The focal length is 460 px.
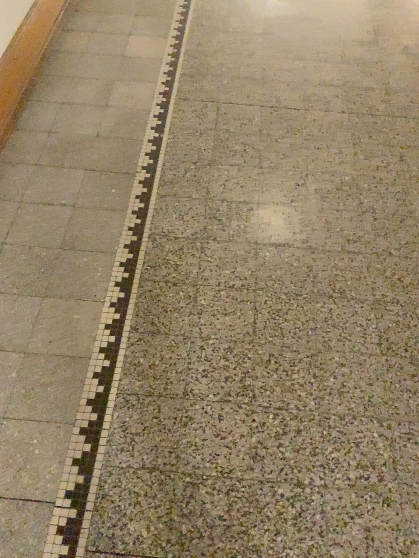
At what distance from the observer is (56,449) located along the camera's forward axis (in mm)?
1272

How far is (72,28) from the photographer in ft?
8.05

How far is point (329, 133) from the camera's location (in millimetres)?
2066

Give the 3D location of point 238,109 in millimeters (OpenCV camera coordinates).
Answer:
(136, -763, 2141)

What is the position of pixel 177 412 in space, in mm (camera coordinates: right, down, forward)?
(-92, 402, 1338)

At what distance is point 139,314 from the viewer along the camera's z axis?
1518 millimetres

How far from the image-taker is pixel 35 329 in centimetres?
147

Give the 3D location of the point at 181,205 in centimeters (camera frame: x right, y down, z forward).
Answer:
(-11, -27, 179)

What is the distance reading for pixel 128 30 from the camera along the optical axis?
2.46 meters

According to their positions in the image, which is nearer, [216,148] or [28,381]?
[28,381]

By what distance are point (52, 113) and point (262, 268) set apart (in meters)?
1.21

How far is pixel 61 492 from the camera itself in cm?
121

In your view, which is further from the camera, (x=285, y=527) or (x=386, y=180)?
(x=386, y=180)

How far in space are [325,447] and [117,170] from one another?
4.22 ft

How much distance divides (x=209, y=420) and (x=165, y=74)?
5.60 feet

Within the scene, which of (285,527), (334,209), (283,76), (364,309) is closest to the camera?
(285,527)

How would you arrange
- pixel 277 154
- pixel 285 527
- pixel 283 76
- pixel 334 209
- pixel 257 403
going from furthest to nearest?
pixel 283 76 → pixel 277 154 → pixel 334 209 → pixel 257 403 → pixel 285 527

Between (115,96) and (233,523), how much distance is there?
1.84m

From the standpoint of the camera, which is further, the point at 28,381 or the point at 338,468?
the point at 28,381

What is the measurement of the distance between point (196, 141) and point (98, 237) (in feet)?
2.12

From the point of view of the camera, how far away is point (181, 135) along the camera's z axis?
6.64 feet

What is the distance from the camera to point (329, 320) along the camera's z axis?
60.0 inches

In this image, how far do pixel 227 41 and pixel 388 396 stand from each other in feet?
6.49
